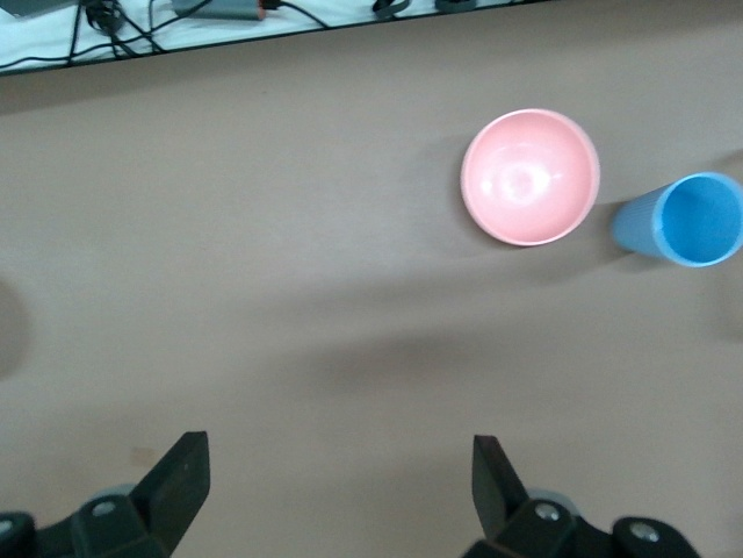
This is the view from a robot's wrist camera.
The TCP, moving up or down in the tool frame to center on the pink round bowl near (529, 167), needs to go 14.4 cm up.
Horizontally, the pink round bowl is offset from the gripper to the right.
Measured along the approach axis, the fingertips are short of the pink round bowl by 34.0 cm.
